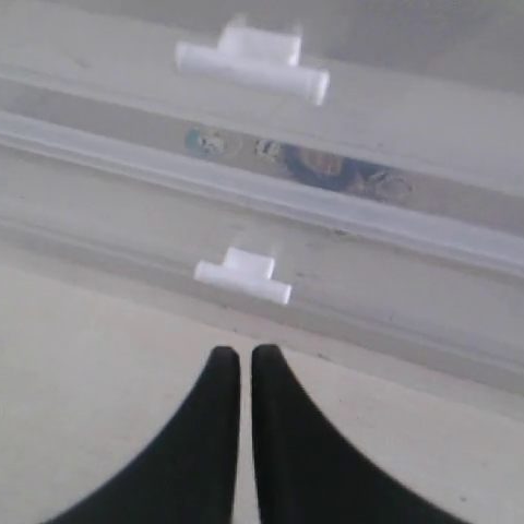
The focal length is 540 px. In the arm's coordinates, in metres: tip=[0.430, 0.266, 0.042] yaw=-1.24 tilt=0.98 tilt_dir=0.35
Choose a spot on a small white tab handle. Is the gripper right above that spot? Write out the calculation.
Small white tab handle: pixel (246, 272)
Where the gripper would land: (248, 452)
Offset right in the picture: about -0.001 m
Offset up in the picture: about 0.043 m
Picture right, in the arm's axes = (cos(yaw), sin(yaw)) = (cos(-1.24), sin(-1.24)) = (0.325, -0.946)
Picture up, in the arm's axes = (-sin(yaw), cos(yaw)) = (0.946, 0.325)
Move = offset right * picture right + offset up * picture up = -0.001 * (0.325, -0.946) + 0.043 * (0.946, 0.325) = (0.040, 0.015) m
New position = tip + move = (0.430, 0.266) + (0.040, 0.015) = (0.470, 0.281) m
Length of the move = sqrt(0.040^2 + 0.015^2) = 0.043 m
Lined up (within 0.02 m)? 0.043 >= 0.02, so no
